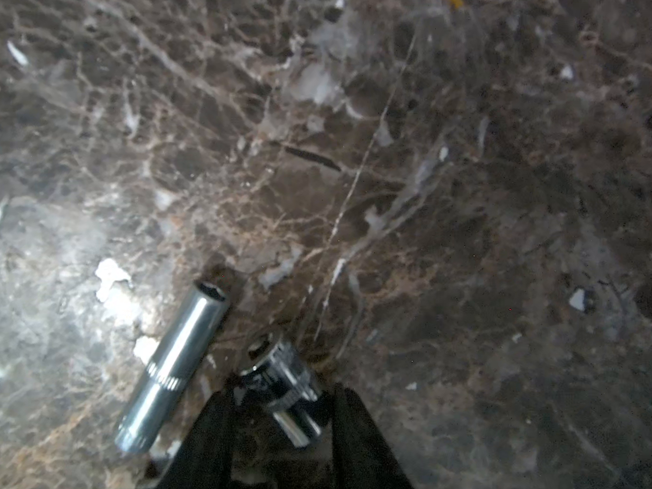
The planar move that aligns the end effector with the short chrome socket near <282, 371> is 0.0 cm right and 1.2 cm up.
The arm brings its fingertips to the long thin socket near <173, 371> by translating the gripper 2.9 cm left, 1.4 cm up and 0.2 cm back.
